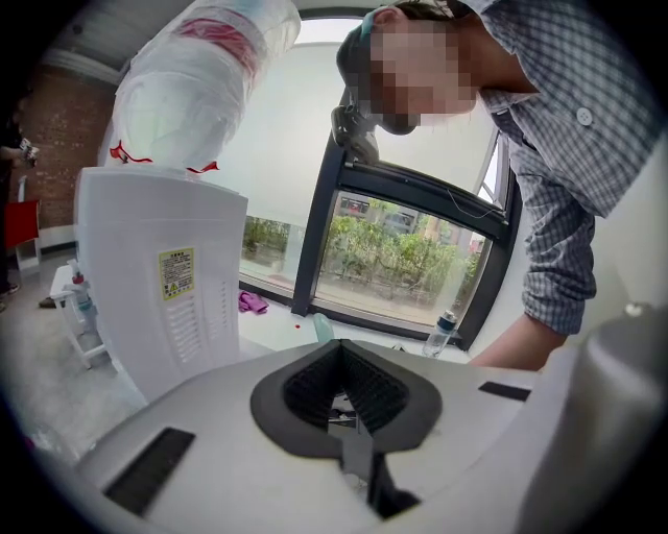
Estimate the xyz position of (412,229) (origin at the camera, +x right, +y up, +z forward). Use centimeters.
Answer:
(37.1, 17.3, 71.1)

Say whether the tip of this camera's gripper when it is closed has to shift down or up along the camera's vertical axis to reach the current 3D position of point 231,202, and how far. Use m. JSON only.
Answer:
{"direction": "up", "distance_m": 0.164}

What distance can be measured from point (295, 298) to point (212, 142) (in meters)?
1.075

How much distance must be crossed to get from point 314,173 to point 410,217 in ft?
1.627

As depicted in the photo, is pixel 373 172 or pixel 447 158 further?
pixel 447 158

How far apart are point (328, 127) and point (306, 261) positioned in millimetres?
633

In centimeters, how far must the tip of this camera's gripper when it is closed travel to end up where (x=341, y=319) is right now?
65.9

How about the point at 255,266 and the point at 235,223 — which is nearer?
the point at 235,223

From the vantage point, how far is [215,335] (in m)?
0.267

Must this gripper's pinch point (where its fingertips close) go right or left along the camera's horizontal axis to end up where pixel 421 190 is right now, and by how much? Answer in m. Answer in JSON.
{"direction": "right", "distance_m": 0.339}

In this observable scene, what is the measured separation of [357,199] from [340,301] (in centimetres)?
52.3

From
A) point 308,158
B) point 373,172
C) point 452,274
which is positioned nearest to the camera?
point 373,172

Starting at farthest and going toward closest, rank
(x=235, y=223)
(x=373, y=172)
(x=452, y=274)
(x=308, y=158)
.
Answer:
1. (x=452, y=274)
2. (x=308, y=158)
3. (x=373, y=172)
4. (x=235, y=223)

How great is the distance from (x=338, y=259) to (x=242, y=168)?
714 mm

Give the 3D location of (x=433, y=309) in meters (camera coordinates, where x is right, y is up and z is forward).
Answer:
(0.556, -0.251, 0.799)

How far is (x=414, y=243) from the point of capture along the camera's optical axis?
2.384 feet

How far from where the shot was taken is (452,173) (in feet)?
2.203

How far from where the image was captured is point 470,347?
0.630 m

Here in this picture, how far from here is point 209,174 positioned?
713 mm

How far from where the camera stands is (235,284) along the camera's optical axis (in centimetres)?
31.3

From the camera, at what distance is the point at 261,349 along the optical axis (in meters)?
0.485

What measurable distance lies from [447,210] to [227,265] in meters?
0.781

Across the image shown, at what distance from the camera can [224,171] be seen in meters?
0.701

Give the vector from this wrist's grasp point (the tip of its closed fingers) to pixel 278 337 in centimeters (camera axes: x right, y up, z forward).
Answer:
(-22.7, -21.9, 43.3)

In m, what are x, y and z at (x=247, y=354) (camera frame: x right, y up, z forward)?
(-0.332, -0.333, 0.499)

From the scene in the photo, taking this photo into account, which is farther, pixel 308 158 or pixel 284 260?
pixel 284 260

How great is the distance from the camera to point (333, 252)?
0.776m
